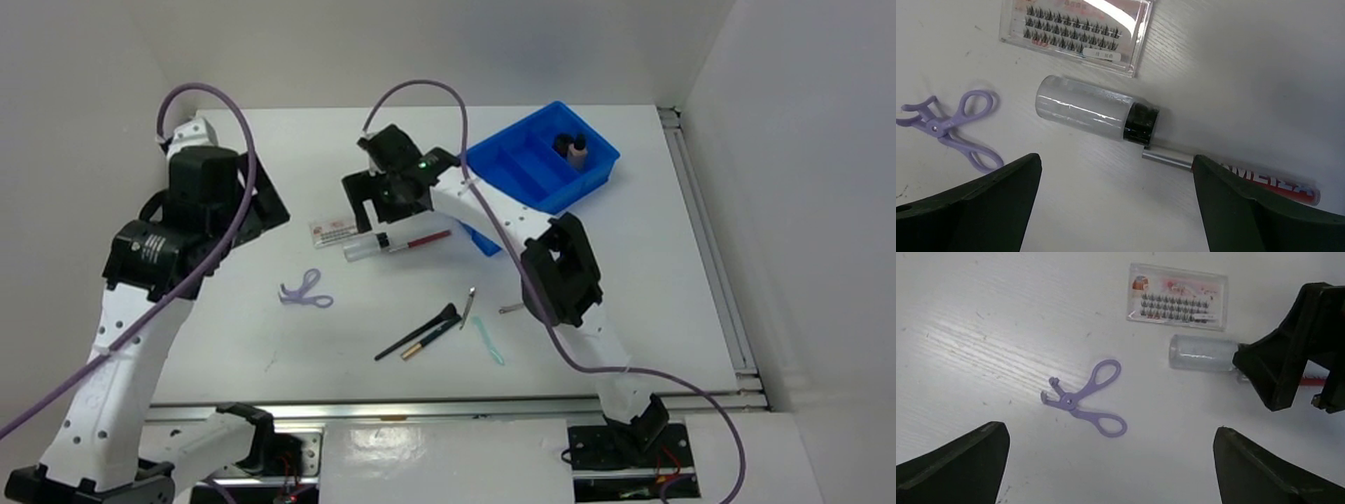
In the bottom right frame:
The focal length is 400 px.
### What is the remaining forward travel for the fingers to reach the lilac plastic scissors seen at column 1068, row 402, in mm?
Estimated 180 millimetres.

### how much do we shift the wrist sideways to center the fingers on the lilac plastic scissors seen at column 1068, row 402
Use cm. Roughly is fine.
Estimate: 6 centimetres left.

